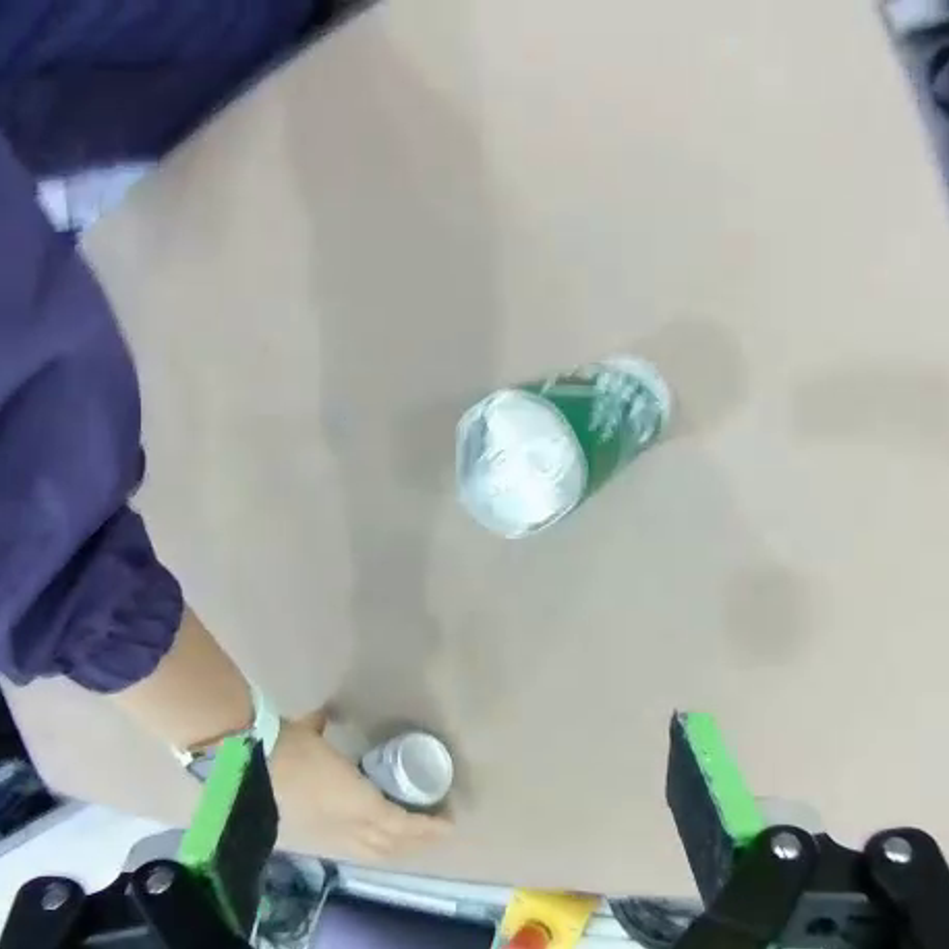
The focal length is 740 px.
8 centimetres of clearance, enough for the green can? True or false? True.
